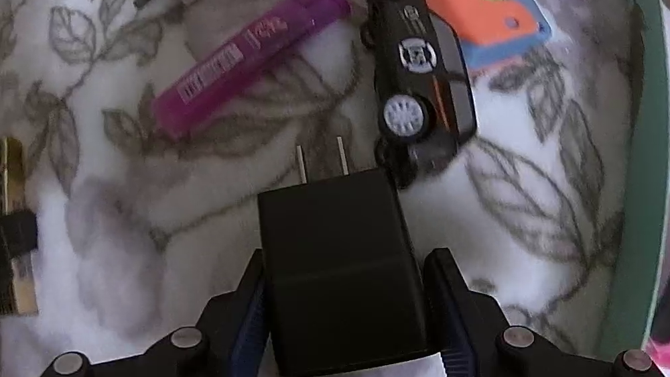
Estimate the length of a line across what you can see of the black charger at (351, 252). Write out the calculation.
Real size ~ 3.7 cm
Edge pixels: (264, 272), (408, 240)
Size in the image = sqrt((408 - 264)**2 + (272 - 240)**2) = 148 px
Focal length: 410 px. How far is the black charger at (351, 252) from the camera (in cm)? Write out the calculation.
Distance = focal length * real size / size in the image = 410 * 3.7 / 148 = 10.2 cm
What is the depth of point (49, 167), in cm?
14.8
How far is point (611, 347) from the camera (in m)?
0.098
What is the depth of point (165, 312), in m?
0.128
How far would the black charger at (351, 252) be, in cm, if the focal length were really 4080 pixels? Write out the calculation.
Distance = focal length * real size / size in the image = 4080 * 3.7 / 148 = 102.0 cm
